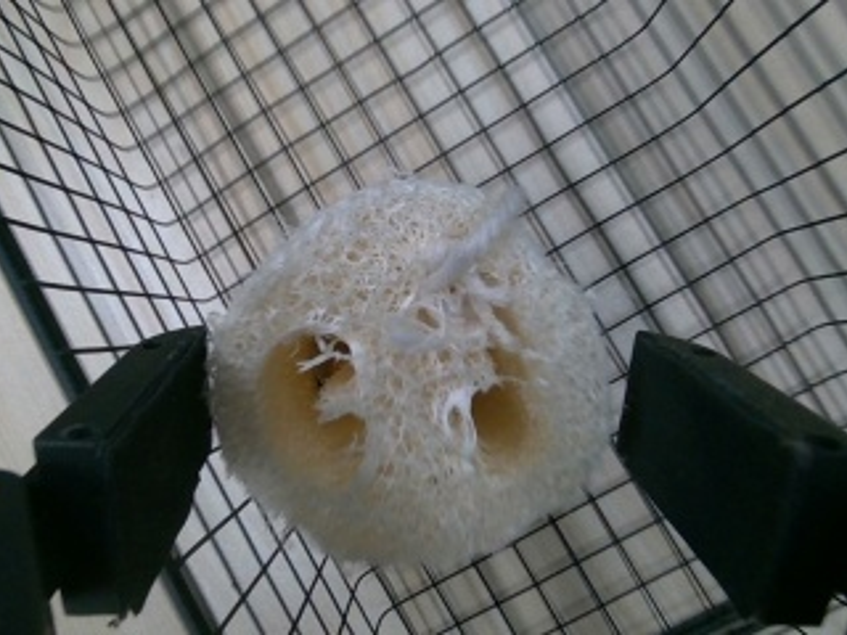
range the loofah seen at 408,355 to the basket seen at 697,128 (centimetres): 12.6
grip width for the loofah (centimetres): 5.4
